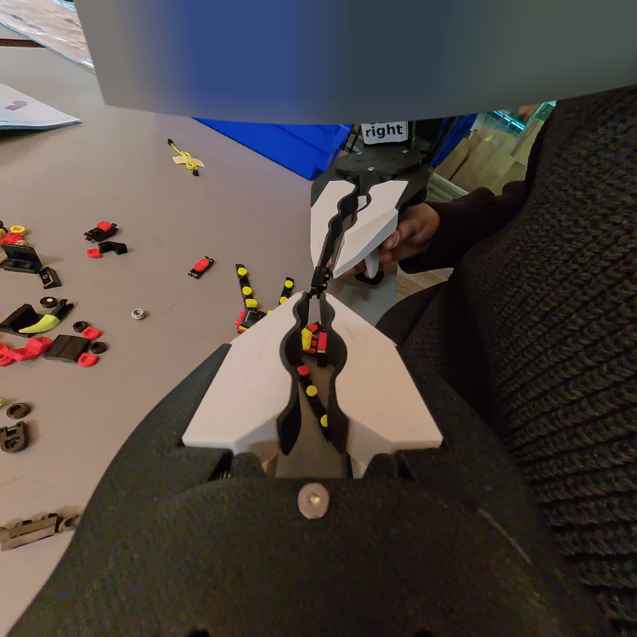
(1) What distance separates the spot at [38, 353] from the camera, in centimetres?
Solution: 15.4 centimetres.
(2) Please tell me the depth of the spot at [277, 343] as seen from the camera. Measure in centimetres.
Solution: 9.5 centimetres.
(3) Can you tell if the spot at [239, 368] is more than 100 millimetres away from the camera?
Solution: No.
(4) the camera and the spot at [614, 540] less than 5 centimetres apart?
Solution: No.
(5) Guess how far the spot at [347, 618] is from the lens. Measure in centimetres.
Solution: 3.8 centimetres.
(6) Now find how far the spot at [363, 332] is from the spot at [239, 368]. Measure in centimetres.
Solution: 4.6 centimetres.
